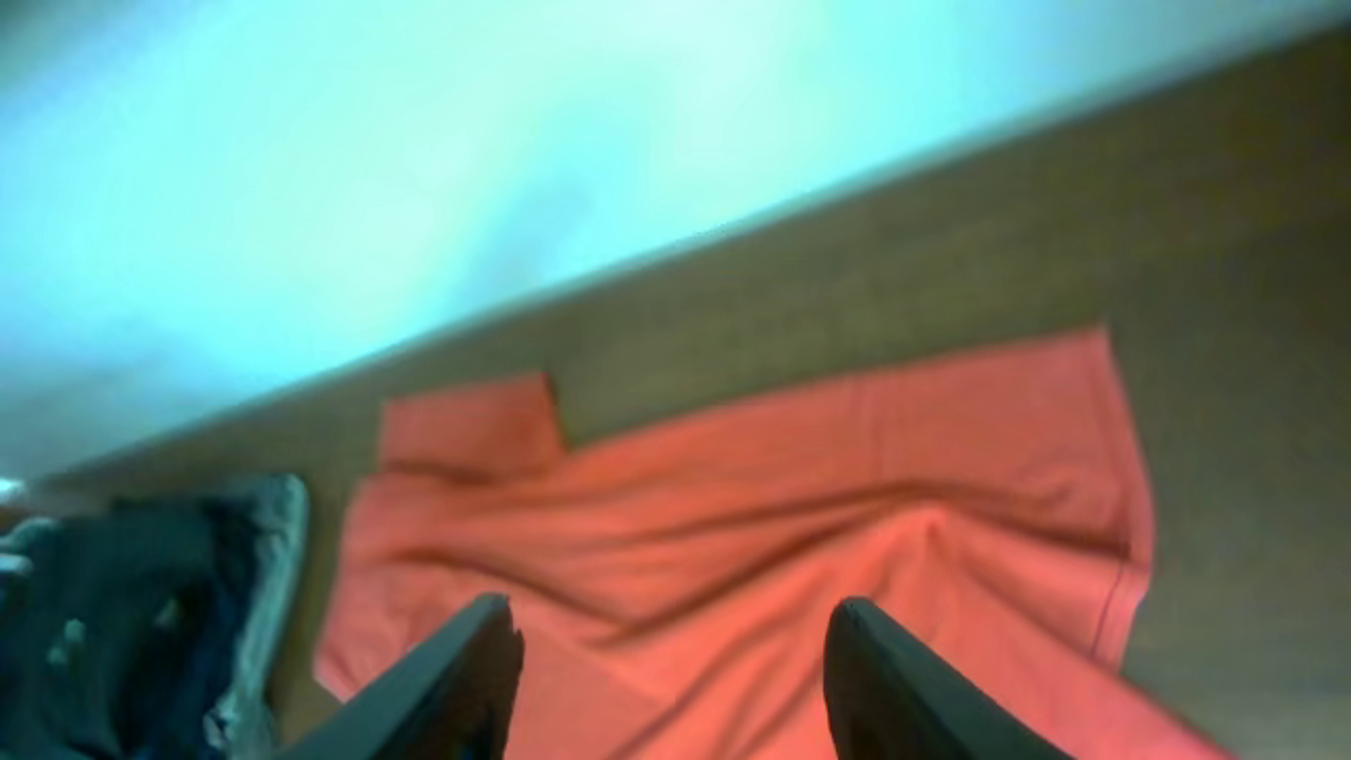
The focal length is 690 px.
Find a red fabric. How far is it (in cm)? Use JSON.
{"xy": [925, 486], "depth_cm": 47.2}
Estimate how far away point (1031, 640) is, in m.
0.41
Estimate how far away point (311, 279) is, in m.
0.62
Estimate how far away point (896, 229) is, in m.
0.55
